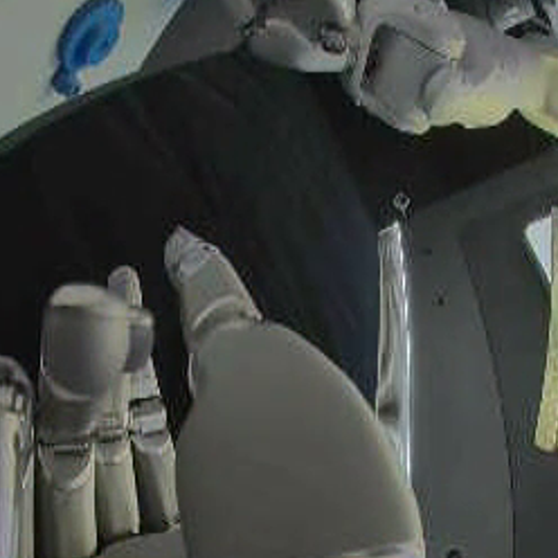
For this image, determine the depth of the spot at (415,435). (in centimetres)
Close to 163 cm.

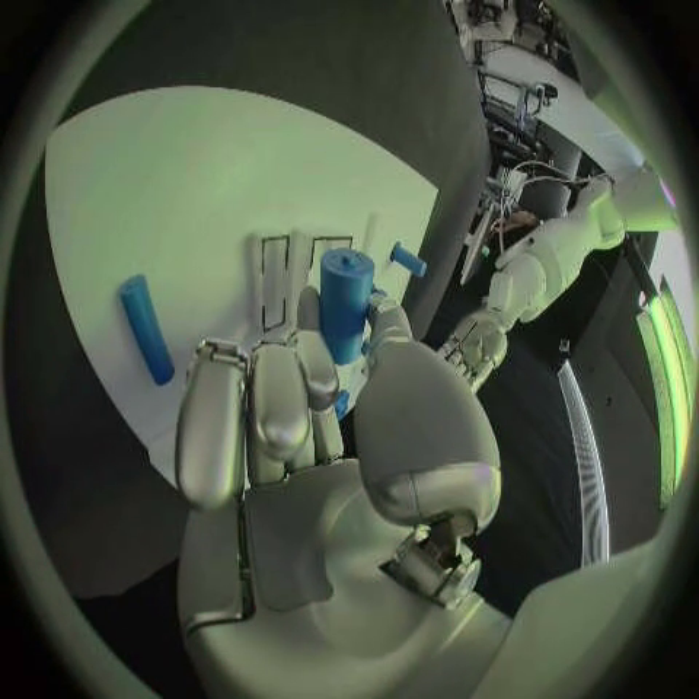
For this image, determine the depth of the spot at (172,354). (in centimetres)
Close to 10 cm.

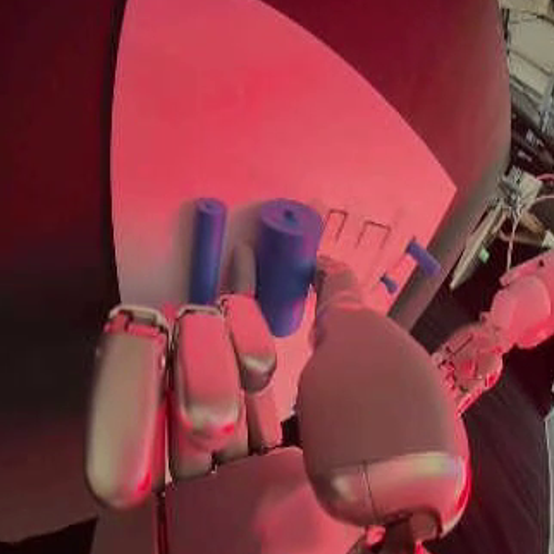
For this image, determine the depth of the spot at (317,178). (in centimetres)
Close to 14 cm.

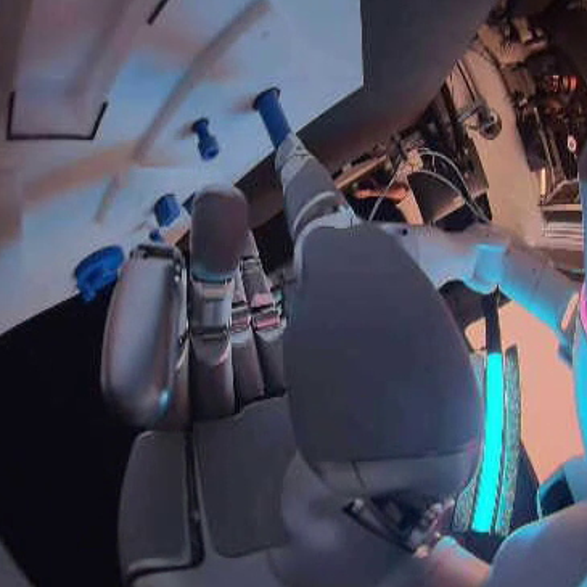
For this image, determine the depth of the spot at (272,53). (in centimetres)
Close to 10 cm.

